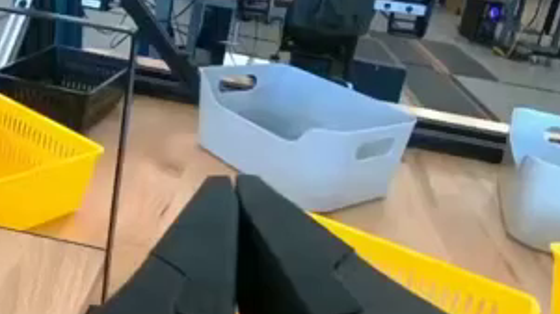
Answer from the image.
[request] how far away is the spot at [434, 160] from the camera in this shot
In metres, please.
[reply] 0.769m.
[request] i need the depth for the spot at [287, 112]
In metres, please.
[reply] 0.729m.
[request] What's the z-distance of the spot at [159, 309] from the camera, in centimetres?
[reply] 6.2cm.
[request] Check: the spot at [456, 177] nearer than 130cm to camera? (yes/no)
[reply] Yes.
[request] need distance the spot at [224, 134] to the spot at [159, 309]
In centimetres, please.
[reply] 56.3cm.
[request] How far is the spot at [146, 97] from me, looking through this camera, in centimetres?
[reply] 77.9cm.
